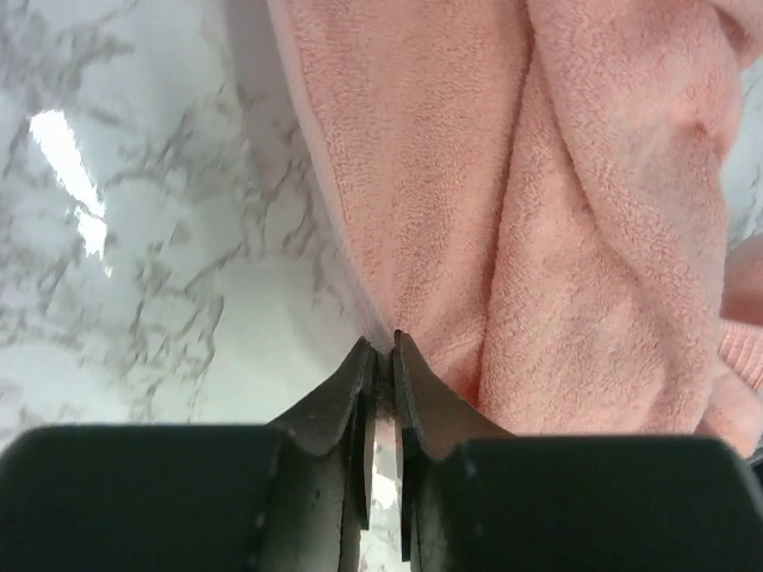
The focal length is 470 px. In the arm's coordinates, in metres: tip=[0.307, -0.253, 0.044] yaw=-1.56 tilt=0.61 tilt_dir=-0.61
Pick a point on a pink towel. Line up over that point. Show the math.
Pink towel: pixel (518, 154)
Where the gripper would land: (383, 346)
Error right in the picture ≈ 0.063 m
Error up in the picture ≈ 0.054 m
Picture right, in the arm's axes = (cos(yaw), sin(yaw)) = (cos(-1.56), sin(-1.56)) = (0.011, -1.000)
Picture up, in the arm's axes = (-sin(yaw), cos(yaw)) = (1.000, 0.011)
Move = error right × picture right + error up × picture up = 0.063 × (0.011, -1.000) + 0.054 × (1.000, 0.011) = (0.055, -0.062) m
New position = tip + move = (0.307, -0.253) + (0.055, -0.062) = (0.362, -0.315) m
Distance to move = √(0.055² + (-0.062)²) = 0.083 m
Already lined up (within 0.02 m)? 0.083 ≥ 0.02, so no
